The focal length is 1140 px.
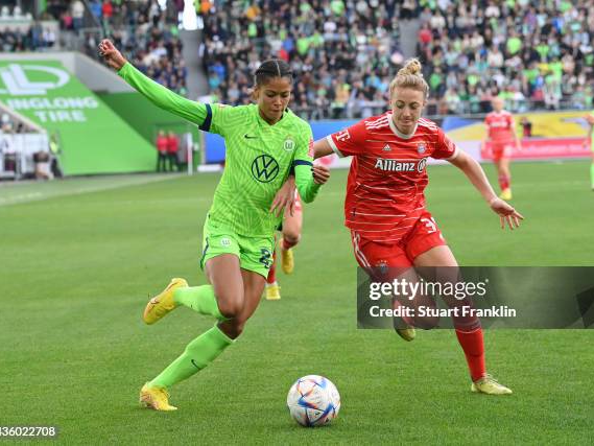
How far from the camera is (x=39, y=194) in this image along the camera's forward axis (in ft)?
110

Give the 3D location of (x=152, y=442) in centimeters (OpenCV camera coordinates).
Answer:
(-80, 122, 635)

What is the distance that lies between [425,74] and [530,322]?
3788 centimetres

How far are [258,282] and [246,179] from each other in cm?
68

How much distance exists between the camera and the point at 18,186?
38459 millimetres

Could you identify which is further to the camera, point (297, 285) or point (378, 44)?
point (378, 44)

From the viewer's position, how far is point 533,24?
1918 inches

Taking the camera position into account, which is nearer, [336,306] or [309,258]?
[336,306]

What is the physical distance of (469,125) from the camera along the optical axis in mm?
44016

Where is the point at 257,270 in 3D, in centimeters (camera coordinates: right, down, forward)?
(-26, 31, 751)

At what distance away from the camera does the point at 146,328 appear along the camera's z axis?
35.0 ft

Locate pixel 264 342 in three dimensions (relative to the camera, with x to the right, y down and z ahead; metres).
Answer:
(-0.28, 1.02, 9.76)

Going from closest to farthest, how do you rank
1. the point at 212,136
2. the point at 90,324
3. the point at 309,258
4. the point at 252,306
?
the point at 252,306 < the point at 90,324 < the point at 309,258 < the point at 212,136

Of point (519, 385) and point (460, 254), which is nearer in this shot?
point (519, 385)

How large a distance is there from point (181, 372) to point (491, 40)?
42820 millimetres

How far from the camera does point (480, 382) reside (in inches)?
295

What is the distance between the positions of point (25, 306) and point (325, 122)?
3238 cm

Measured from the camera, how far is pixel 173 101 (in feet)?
24.1

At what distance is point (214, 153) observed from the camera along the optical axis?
45.3m

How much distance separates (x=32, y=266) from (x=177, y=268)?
2358 mm

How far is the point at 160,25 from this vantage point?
51.2m

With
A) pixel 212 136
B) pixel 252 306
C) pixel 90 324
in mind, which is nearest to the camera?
pixel 252 306

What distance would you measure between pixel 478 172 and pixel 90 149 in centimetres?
3785
